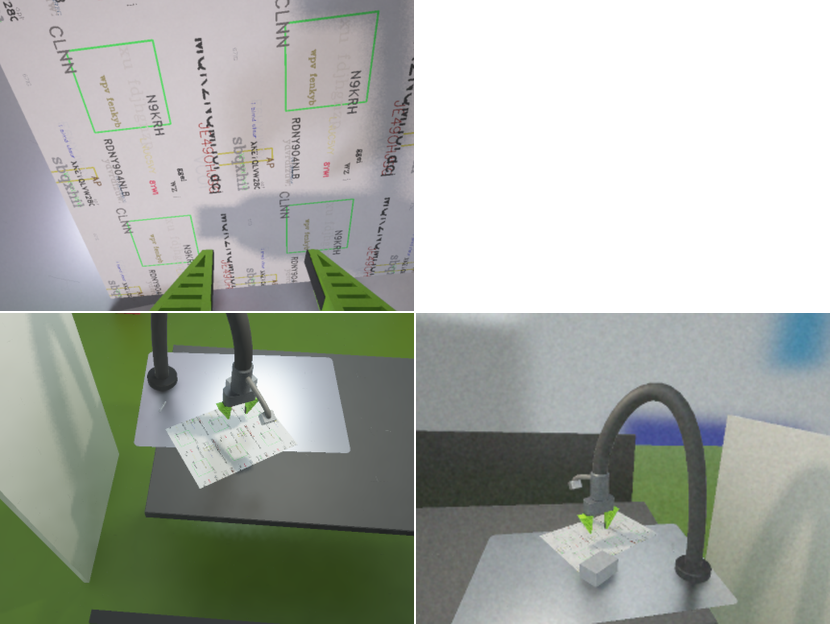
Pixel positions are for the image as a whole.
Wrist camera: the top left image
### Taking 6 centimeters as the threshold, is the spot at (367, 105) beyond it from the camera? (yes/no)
Yes

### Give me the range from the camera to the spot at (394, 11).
Approximately 11.3 centimeters

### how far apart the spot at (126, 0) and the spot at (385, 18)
Approximately 11.7 centimeters

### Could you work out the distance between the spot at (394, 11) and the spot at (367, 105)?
Approximately 4.4 centimeters

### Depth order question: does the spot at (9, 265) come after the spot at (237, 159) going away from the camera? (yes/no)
Yes

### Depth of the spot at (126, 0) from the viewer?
Approximately 11.8 centimeters

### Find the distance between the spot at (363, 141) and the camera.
Approximately 14.1 centimeters

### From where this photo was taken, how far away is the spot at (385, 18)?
Approximately 11.4 centimeters

